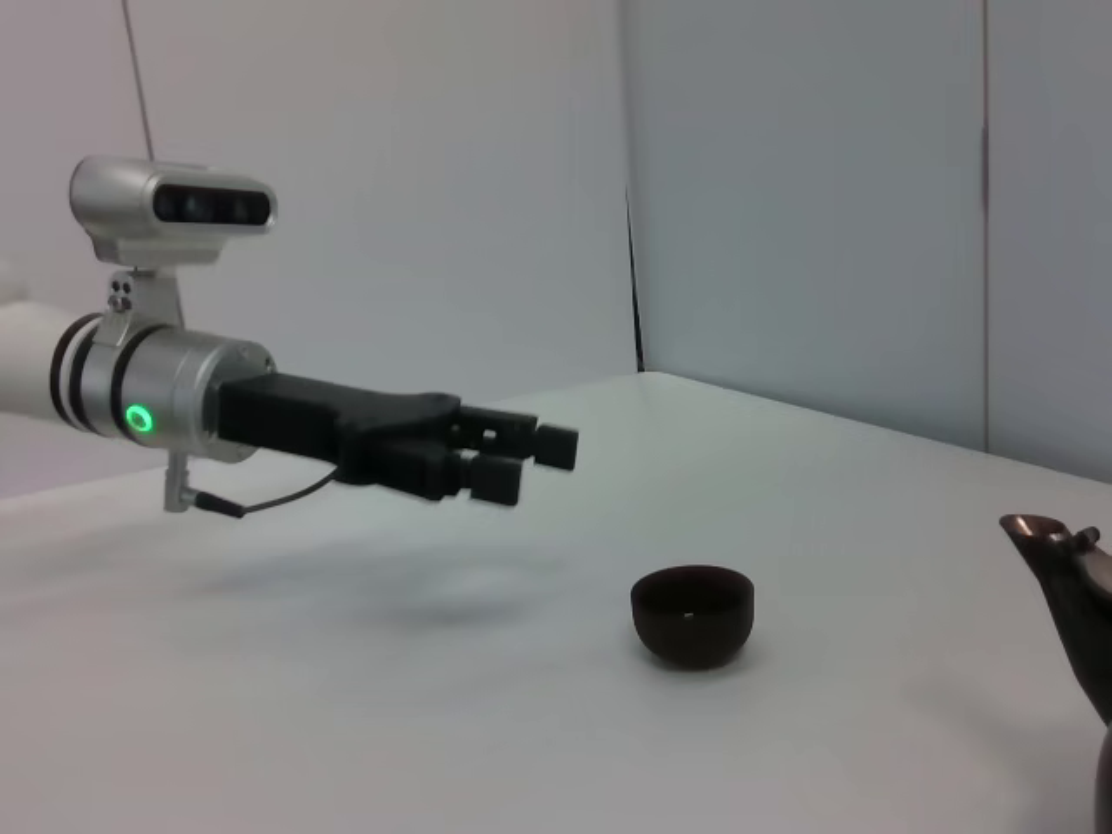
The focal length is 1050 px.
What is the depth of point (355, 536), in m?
0.62
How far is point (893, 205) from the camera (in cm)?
70.8
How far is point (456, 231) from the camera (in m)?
0.88
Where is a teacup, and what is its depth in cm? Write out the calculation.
Pixel: (694, 612)
Endpoints: (633, 617), (753, 617)
Size in pixels = 753 - 633 = 120 px
Real size ≈ 4.8 cm
Depth = focal length × real size / size in pixels = 1050 × 4.8 / 120 = 42.0 cm
